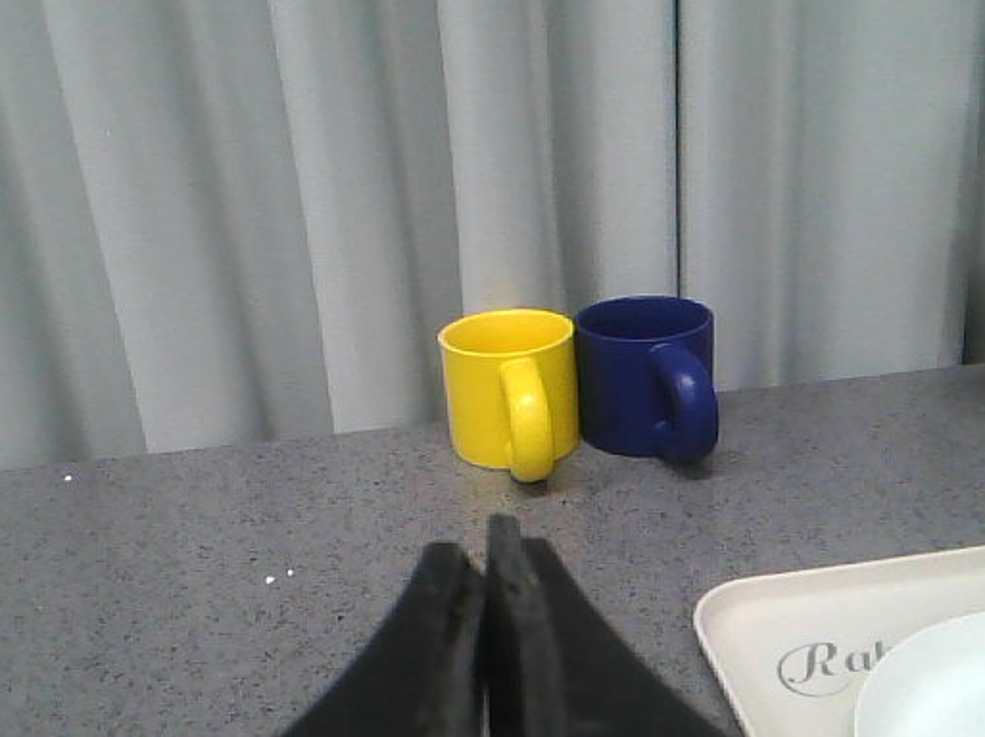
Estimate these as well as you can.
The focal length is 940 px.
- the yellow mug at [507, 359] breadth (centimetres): 8.2
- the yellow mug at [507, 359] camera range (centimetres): 57.2
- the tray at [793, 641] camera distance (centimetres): 42.2
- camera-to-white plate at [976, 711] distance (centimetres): 37.3
